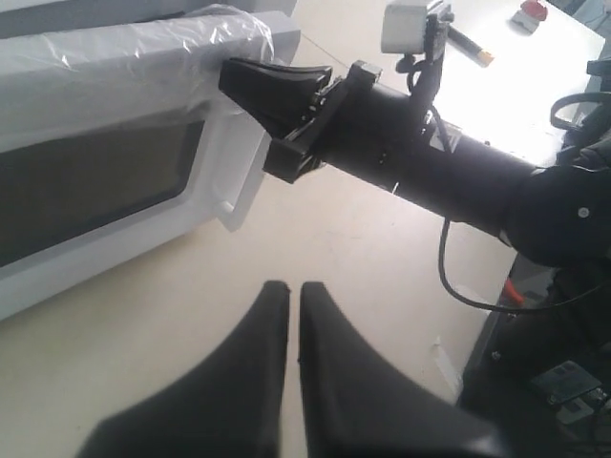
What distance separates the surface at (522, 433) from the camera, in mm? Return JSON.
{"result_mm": 482}

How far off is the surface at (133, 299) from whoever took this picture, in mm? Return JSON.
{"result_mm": 461}

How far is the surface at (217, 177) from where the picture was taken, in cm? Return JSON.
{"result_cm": 45}

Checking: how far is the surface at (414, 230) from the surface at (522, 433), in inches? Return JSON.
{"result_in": 11}

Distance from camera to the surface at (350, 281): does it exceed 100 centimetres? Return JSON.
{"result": false}

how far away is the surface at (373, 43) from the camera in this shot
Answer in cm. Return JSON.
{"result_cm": 105}

